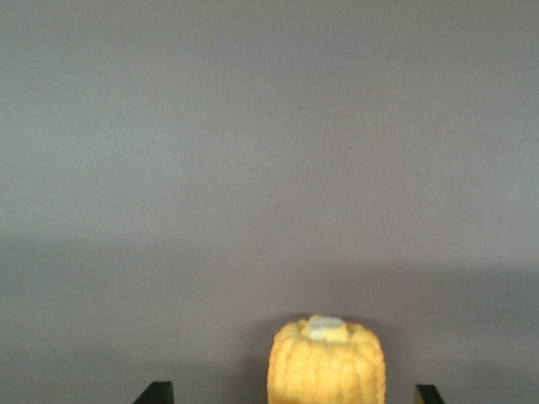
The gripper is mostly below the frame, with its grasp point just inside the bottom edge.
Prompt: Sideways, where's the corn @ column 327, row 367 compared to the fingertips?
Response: 1.2 centimetres to the right, roughly.

